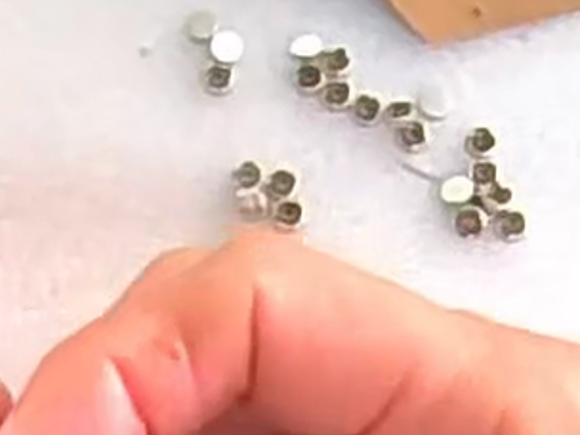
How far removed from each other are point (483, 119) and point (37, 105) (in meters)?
0.093

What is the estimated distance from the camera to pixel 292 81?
0.294m

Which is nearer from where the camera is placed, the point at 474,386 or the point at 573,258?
the point at 474,386

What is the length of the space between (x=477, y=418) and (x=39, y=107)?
15.8cm

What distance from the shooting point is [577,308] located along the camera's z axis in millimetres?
275

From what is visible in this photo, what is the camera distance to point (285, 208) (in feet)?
0.926

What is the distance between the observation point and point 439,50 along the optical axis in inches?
11.66

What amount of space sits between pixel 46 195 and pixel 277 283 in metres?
0.129

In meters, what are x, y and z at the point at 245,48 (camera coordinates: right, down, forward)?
(-0.009, -0.036, 0.297)

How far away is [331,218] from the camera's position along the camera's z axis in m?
0.283

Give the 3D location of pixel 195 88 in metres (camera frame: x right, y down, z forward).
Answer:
(-0.020, -0.027, 0.295)

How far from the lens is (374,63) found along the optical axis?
0.295 metres

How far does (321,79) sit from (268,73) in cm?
1.1

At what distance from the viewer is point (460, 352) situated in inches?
6.57

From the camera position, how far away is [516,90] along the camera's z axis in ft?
0.962

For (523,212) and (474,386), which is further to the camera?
(523,212)

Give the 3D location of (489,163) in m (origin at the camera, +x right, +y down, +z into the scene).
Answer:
(0.041, -0.011, 0.286)

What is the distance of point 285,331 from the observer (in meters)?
0.167

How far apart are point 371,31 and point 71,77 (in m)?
0.064

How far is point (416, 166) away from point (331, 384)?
0.127 m
